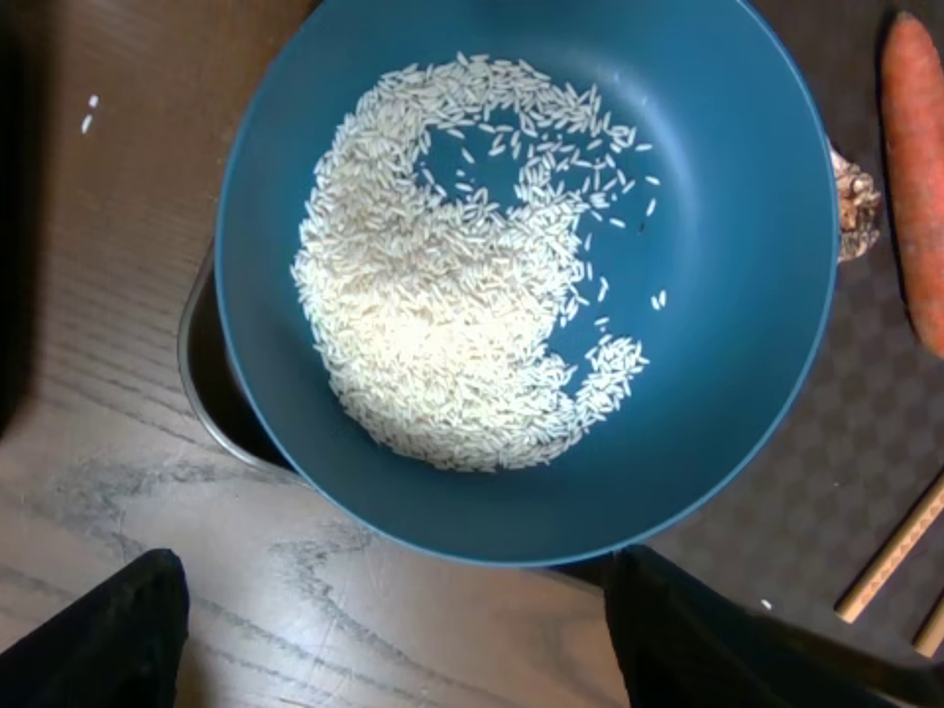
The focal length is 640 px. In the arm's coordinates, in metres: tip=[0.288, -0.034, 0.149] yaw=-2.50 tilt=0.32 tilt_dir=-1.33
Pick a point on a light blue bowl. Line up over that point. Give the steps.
Light blue bowl: pixel (689, 65)
Where the gripper would land: (346, 384)
Error right in the image ≈ 0.116 m
Error up in the image ≈ 0.112 m
Image right, in the arm's axes = (cos(yaw), sin(yaw)) = (cos(-2.50), sin(-2.50)) = (-0.801, -0.598)
Image up, in the arm's axes = (-sin(yaw), cos(yaw)) = (0.598, -0.801)
Move = error right * image right + error up * image up = 0.116 * (-0.801, -0.598) + 0.112 * (0.598, -0.801) = (-0.026, -0.159) m
Target = tip + move = (0.288, -0.034) + (-0.026, -0.159) = (0.262, -0.193) m
Length of the move = sqrt((-0.026)^2 + (-0.159)^2) = 0.161 m
Lined up before the move (within 0.02 m)? 0.161 >= 0.02, so no
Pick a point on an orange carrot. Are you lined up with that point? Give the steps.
Orange carrot: pixel (941, 233)
Where the gripper would land: (346, 384)
Error right in the image ≈ 0.227 m
Error up in the image ≈ 0.058 m
Image right, in the arm's axes = (cos(yaw), sin(yaw)) = (cos(-2.50), sin(-2.50)) = (-0.801, -0.598)
Image up, in the arm's axes = (-sin(yaw), cos(yaw)) = (0.598, -0.801)
Move = error right * image right + error up * image up = 0.227 * (-0.801, -0.598) + 0.058 * (0.598, -0.801) = (-0.147, -0.182) m
Target = tip + move = (0.288, -0.034) + (-0.147, -0.182) = (0.141, -0.216) m
Length of the move = sqrt((-0.147)^2 + (-0.182)^2) = 0.234 m
Lined up (within 0.02 m)? 0.234 >= 0.02, so no
